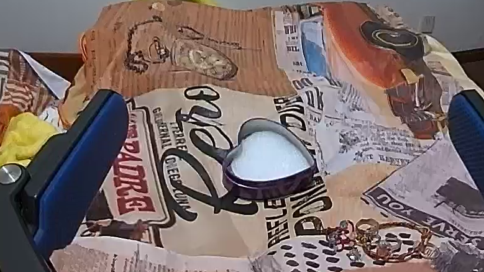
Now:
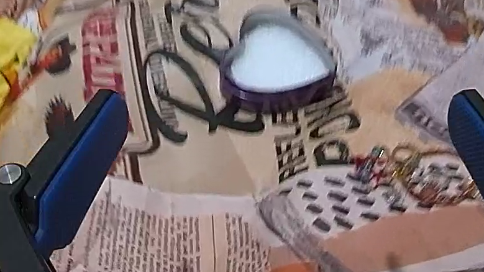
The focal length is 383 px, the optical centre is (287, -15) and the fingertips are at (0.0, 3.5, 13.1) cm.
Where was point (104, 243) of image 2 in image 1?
out of view
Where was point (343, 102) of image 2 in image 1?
[320, 190]
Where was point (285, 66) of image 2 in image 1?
[275, 163]
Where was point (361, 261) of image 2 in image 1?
out of view
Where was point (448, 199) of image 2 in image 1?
[399, 258]
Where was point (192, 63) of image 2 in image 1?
[200, 161]
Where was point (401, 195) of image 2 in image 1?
[360, 255]
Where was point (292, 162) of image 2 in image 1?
[278, 233]
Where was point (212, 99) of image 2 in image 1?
[217, 189]
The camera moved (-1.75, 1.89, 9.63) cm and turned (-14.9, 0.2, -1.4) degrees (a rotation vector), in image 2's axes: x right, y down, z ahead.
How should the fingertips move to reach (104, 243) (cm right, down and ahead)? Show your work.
Same point in image 1: out of view, so can't triangulate
Depth ≈ 16.8 cm
Right of the camera ≈ -10.8 cm
Down from the camera ≈ 15.3 cm
Offset = (right, down, depth) - fingertips = (-10.8, 15.3, 16.8) - (0.0, 3.5, 13.1) = (-10.8, 11.8, 3.7) cm
Would the fingertips close on that exact spot? no
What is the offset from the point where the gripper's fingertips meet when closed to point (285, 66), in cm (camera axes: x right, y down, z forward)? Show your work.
Same point in image 1: (275, 163)
Lens distortion: too large to triangulate
Depth ≈ 33.6 cm
Right of the camera ≈ -0.2 cm
Down from the camera ≈ 7.3 cm
Offset = (right, down, depth) - fingertips = (-0.2, 7.3, 33.6) - (0.0, 3.5, 13.1) = (-0.2, 3.8, 20.5) cm
Would the fingertips close on that exact spot? no
